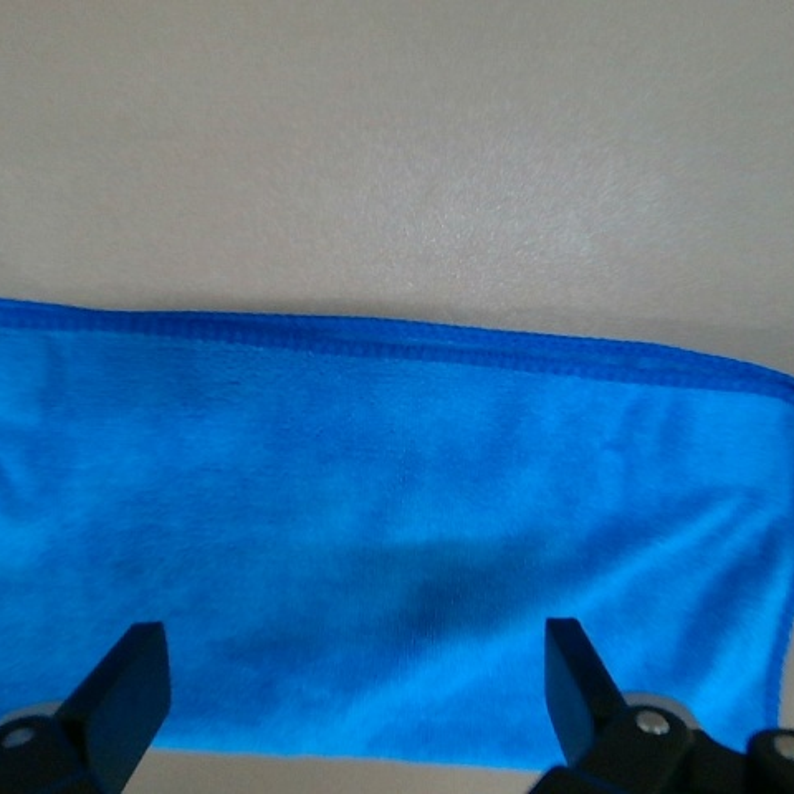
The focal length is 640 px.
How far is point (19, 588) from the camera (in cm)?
20.6
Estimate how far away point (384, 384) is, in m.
0.200
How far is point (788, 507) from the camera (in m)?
0.211
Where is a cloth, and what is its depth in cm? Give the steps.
Position in the image: (353, 508)
Edge pixels: (295, 754), (353, 318)
Span in the image = √((353 - 295)² + (754 - 318)²) = 440 px
Real span ≈ 15.0 cm
Distance = focal length · real span / span in the image = 640 · 15.0 / 440 = 21.8 cm
